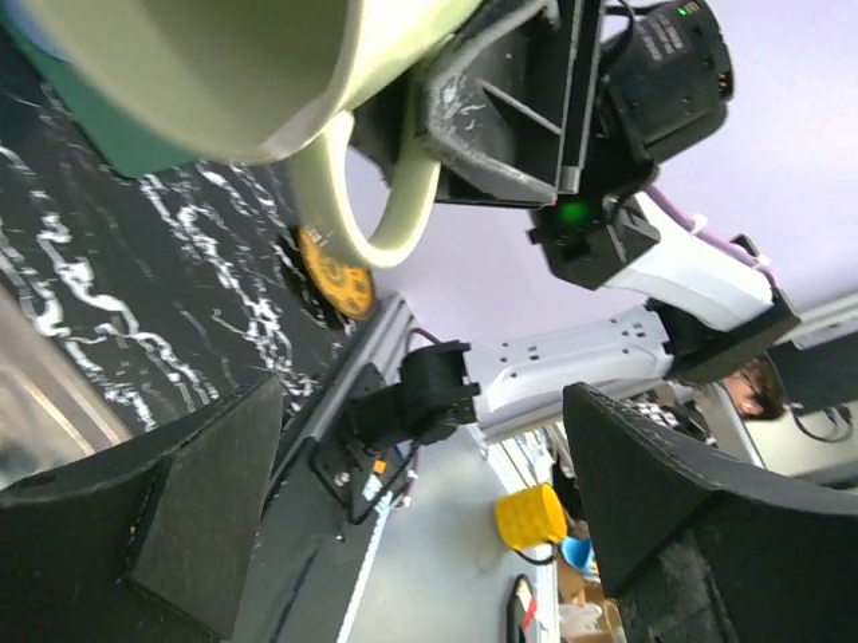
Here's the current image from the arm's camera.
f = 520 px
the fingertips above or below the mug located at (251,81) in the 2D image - below
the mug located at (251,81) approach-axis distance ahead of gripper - 1.1 in
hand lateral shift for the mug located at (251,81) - left 1.4 in
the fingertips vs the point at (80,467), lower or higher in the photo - higher
